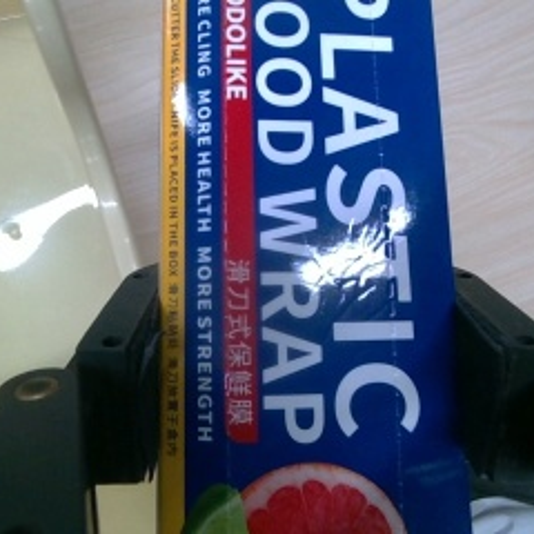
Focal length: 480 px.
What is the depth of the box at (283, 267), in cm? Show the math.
Physical size ~ 5.3 cm
Opposite edges: (161, 267), (450, 267)
Size in pixels = 450 - 161 = 289 px
Distance from the camera = focal length * physical size / size in pixels = 480 * 5.3 / 289 = 8.8 cm
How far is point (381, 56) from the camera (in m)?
0.095
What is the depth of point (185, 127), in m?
0.090
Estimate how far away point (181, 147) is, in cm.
9.0
